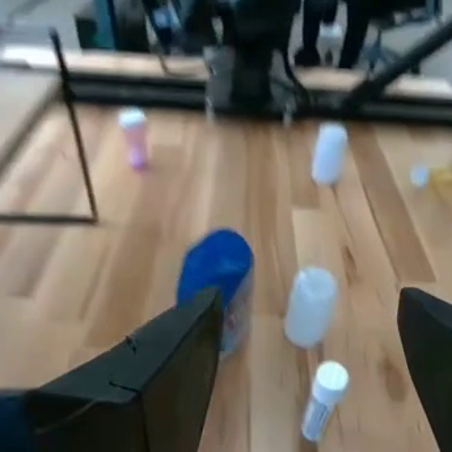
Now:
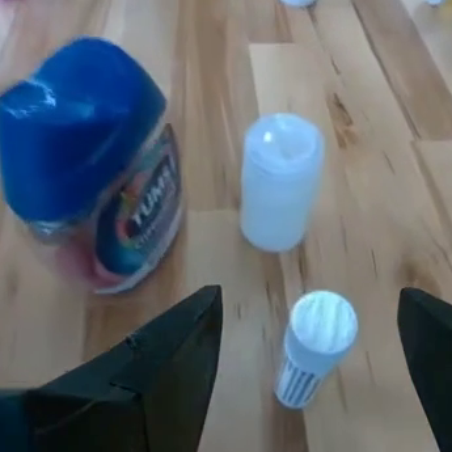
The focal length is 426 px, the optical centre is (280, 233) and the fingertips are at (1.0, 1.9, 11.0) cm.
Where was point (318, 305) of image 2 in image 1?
[331, 369]
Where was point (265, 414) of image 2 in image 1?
[294, 450]
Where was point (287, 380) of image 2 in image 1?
[309, 418]
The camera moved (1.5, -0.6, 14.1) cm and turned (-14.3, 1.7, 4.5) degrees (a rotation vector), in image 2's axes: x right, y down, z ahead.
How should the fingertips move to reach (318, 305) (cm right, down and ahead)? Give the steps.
In image 1: (331, 369)
Lens distortion: small
Corrected for the turn = (331, 369) rotated by (14.3, -1.7, -4.5) degrees = (322, 255)
Disparity in y = 255 − 305 = -50 px
Pixels from centre = 255 − 233 = 22 px
Depth = (focal length × move down − pixels from centre × move ahead) / disparity = (426 × (-0.6) − 22 × 14.1) / (-50) = (-255.6 − 310.2) / (-50) = -565.8 / (-50) = 11.3 cm
Right of the camera = (x − centre x) × depth / focal length = (318 − 280) × 11.3 / 426 = 1.0 cm
Down from the camera = (y − centre y) × depth / focal length = (305 − 233) × 11.3 / 426 = 1.9 cm
Offset = (right, down, depth) − fingertips = (1.0, 1.9, 11.3) − (1.0, 1.9, 11.0) = (0.0, 0.0, 0.3) cm
Between the fingers? yes
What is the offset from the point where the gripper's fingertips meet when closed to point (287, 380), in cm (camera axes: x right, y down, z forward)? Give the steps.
In image 1: (309, 418)
Lens distortion: small
Corrected for the turn = (309, 418) rotated by (14.3, -1.7, -4.5) degrees = (304, 300)
Disparity in y = 300 − 380 = -80 px
Pixels from centre = 300 − 233 = 67 px
Depth = (focal length × move down − pixels from centre × move ahead) / disparity = (426 × (-0.6) − 67 × 14.1) / (-80) = (-255.6 − 944.7) / (-80) = -1200.3 / (-80) = 15.0 cm
Right of the camera = (x − centre x) × depth / focal length = (287 − 280) × 15.0 / 426 = 0.2 cm
Down from the camera = (y − centre y) × depth / focal length = (380 − 233) × 15.0 / 426 = 5.2 cm
Offset = (right, down, depth) − fingertips = (0.2, 5.2, 15.0) − (1.0, 1.9, 11.0) = (-0.8, 3.3, 4.0) cm
Between the fingers? no
